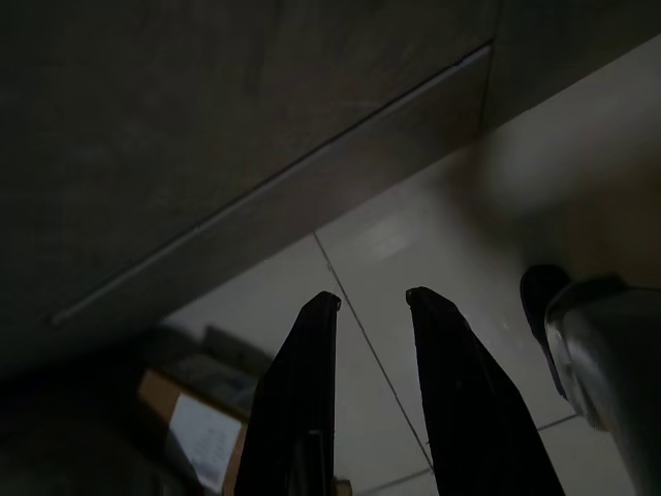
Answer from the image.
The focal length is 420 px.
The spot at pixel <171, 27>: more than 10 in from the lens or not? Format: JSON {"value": false}
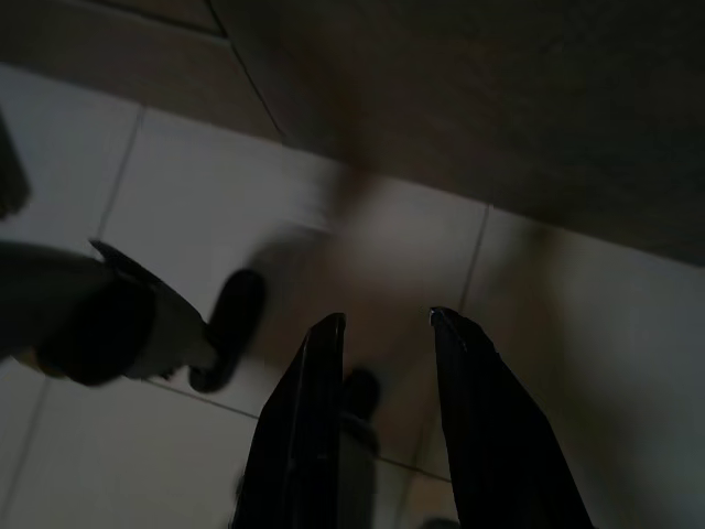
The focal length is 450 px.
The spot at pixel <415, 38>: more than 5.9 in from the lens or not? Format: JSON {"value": true}
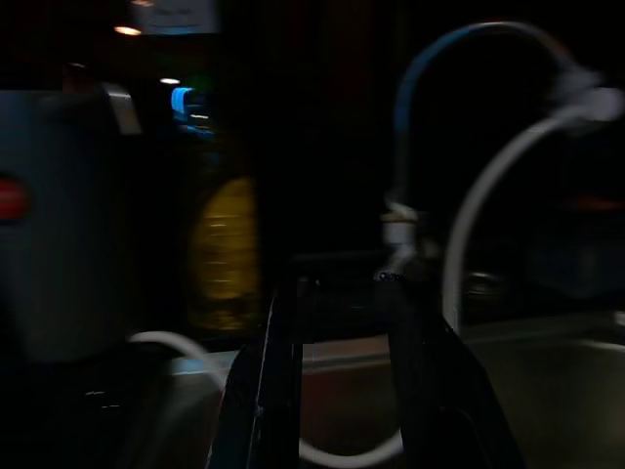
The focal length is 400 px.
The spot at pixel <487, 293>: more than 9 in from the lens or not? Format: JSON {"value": true}
